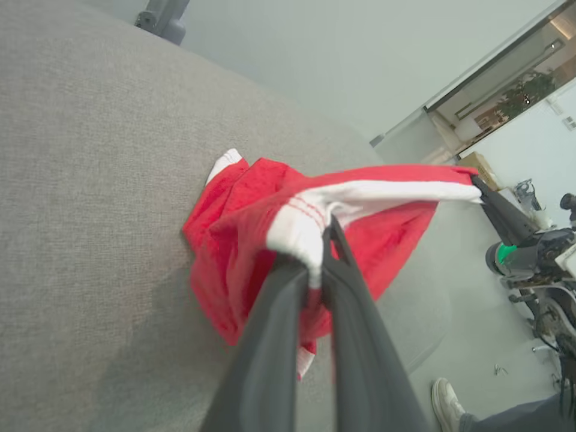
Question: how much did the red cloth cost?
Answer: can't tell from a photo

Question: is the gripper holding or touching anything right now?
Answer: Yes, its jaws are at a piece of red cloth with white trim.

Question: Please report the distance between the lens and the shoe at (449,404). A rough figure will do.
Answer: I'd say 848 millimetres.

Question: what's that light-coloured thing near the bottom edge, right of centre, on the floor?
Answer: a shoe, on someone's foot

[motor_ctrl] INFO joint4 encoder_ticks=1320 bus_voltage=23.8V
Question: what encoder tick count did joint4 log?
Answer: 1320 ticks

